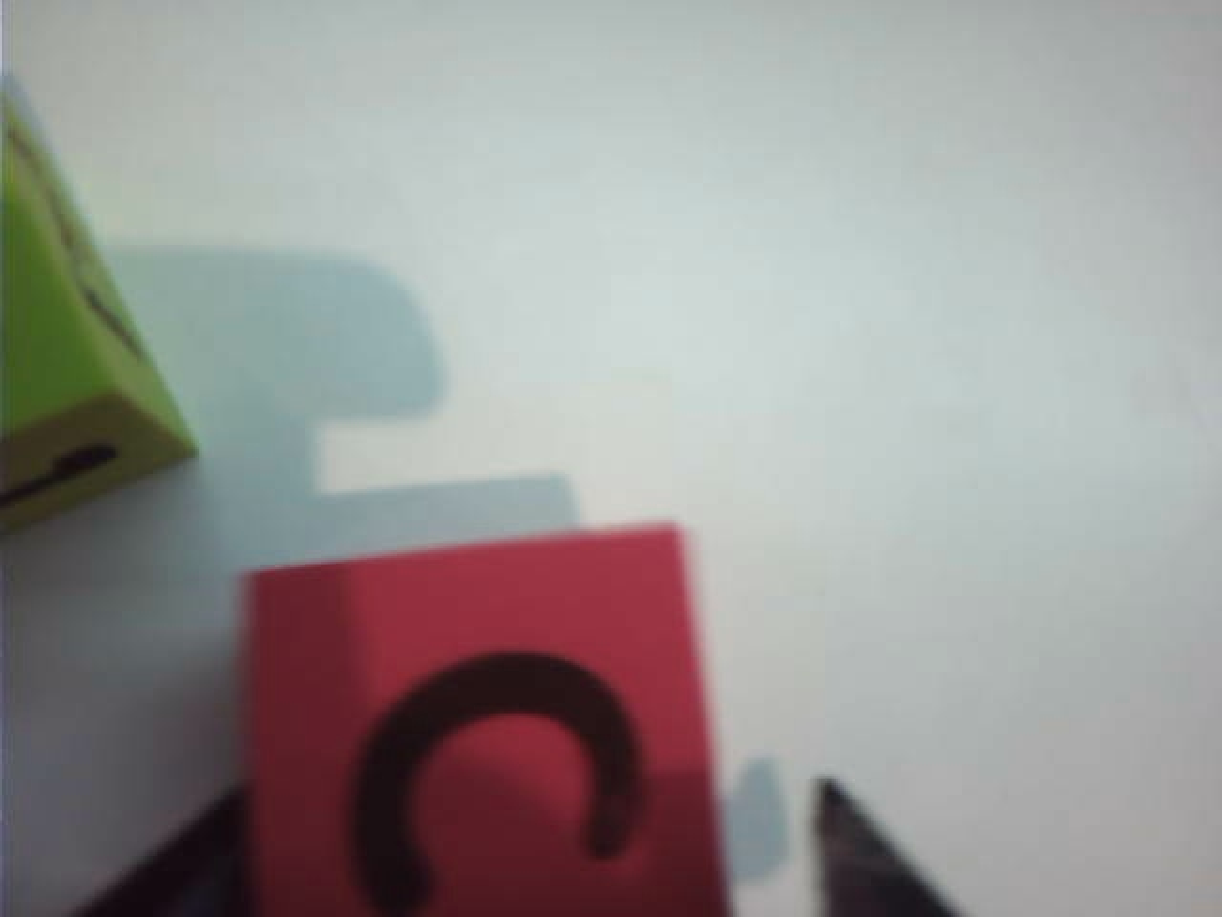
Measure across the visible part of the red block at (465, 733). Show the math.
Real size ≈ 4.7 cm
Edge pixels: (252, 744), (702, 722)
Size in the image = √((702 - 252)² + (744 - 722)²) = 451 px
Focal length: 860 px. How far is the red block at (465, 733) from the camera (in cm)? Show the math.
Distance = focal length · real size / size in the image = 860 · 4.7 / 451 = 9.0 cm
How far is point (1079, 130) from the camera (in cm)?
20.2
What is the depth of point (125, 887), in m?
0.076
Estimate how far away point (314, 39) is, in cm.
15.2
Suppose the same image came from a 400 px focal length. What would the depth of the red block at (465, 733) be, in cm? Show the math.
Distance = focal length · real size / size in the image = 400 · 4.7 / 451 = 4.2 cm
